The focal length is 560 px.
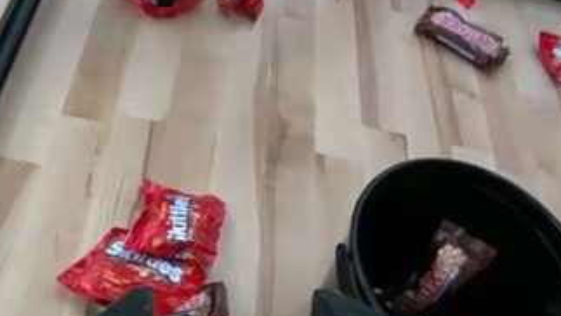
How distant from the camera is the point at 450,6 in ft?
2.321

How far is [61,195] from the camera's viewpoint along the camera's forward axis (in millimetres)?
404

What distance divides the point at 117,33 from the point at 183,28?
0.215 ft

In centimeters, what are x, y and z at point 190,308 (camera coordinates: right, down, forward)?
(-5.9, 9.8, 35.8)

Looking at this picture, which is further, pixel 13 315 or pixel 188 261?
pixel 188 261

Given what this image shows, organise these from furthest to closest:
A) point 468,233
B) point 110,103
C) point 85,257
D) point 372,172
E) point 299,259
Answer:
point 372,172, point 110,103, point 299,259, point 468,233, point 85,257

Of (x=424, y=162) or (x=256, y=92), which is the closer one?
(x=424, y=162)

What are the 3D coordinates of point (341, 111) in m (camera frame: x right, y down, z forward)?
(0.054, -0.041, 0.547)

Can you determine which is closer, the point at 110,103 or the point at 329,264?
the point at 329,264

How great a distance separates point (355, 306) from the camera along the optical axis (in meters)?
0.098

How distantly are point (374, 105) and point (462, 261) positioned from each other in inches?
8.28

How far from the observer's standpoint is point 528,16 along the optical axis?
73.8 cm

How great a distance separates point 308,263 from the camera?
0.434 meters

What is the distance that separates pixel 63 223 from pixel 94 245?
0.029 m

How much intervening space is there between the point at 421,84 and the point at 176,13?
0.838 feet

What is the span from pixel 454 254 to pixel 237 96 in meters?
0.233

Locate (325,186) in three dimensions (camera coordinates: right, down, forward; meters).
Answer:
(0.036, 0.025, 0.486)

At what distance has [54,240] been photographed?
0.380m

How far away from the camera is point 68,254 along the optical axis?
377mm

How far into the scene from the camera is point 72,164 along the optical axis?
0.423 metres

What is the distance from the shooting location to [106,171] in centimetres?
43.0

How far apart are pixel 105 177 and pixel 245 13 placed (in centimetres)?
25.4

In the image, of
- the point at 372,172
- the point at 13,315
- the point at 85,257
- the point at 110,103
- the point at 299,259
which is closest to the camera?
the point at 13,315
